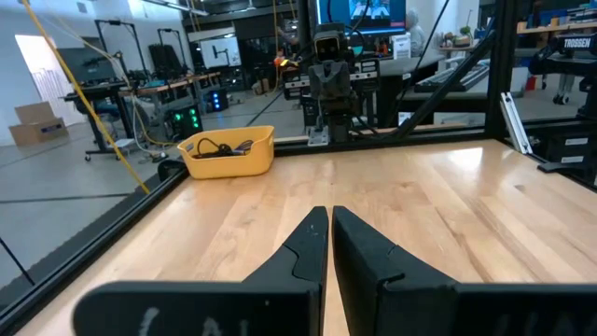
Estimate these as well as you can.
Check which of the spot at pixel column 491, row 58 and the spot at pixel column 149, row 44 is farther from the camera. The spot at pixel column 149, row 44.
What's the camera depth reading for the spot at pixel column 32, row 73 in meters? Roughly 4.84 metres.
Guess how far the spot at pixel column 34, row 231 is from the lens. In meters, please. Roughly 2.39 metres.
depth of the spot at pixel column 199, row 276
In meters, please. Roughly 0.37 metres.
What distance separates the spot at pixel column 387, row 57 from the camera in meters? Roughly 1.46 metres.
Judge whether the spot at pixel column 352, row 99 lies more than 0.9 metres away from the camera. No.
